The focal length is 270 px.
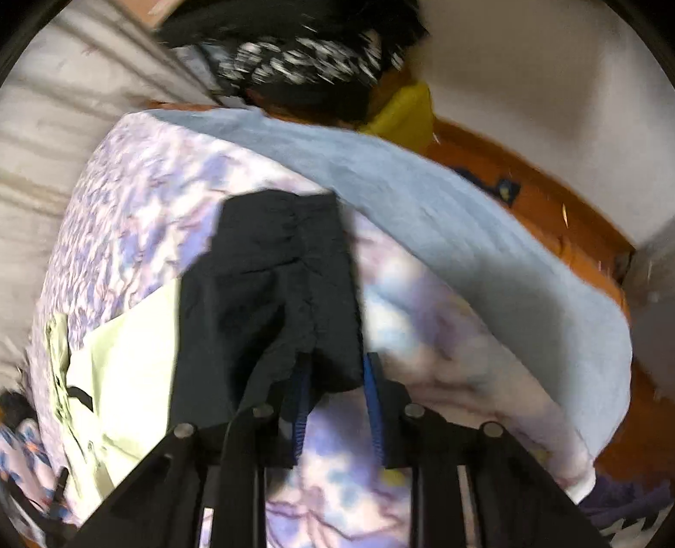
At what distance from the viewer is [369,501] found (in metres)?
0.091

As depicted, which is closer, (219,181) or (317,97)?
(219,181)

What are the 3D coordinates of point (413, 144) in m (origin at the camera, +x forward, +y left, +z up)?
(0.695, -0.223, 0.387)

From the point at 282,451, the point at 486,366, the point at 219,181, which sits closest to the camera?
the point at 282,451

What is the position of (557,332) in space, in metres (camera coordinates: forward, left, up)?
(0.112, -0.128, -0.031)

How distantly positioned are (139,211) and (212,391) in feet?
0.918

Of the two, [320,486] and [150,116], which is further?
[150,116]

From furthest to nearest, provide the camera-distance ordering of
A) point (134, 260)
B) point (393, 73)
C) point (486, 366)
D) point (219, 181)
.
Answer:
point (393, 73) → point (134, 260) → point (219, 181) → point (486, 366)

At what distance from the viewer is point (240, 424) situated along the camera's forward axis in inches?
2.57

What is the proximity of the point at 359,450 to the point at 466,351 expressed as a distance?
0.225 feet

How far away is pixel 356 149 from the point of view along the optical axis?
0.202 metres

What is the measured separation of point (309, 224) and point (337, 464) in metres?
0.131

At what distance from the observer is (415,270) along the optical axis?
12.4 centimetres

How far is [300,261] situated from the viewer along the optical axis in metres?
0.142

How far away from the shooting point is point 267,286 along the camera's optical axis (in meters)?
0.137

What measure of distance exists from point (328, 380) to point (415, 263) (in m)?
0.070

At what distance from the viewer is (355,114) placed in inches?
21.05

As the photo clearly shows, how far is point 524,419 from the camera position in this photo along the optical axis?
0.082 metres

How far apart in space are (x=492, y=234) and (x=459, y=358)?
8.8 centimetres

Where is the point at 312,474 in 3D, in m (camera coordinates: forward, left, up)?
(0.109, 0.013, -0.104)

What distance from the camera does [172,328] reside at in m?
0.194

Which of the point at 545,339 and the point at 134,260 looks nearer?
the point at 545,339

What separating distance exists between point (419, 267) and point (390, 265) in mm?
15
